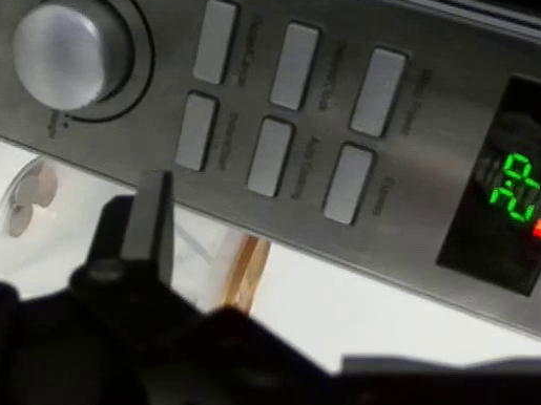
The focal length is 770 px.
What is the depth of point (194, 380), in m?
0.092
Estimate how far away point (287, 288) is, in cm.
73.9
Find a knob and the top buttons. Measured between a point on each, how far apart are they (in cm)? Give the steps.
Knob: pixel (70, 50), depth ≈ 21.1 cm
Top buttons: pixel (380, 91), depth ≈ 19.4 cm
Difference across the image ≈ 8.3 cm
Depth difference = 21.1 - 19.4 = 1.7 cm
Total distance = √(difference across the image² + depth difference²) = √(8.3² + 1.7²) = 8.5 cm
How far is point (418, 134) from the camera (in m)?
0.196
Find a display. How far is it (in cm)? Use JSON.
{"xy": [517, 185], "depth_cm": 19.2}
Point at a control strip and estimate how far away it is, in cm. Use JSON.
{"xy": [329, 123], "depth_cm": 20.3}
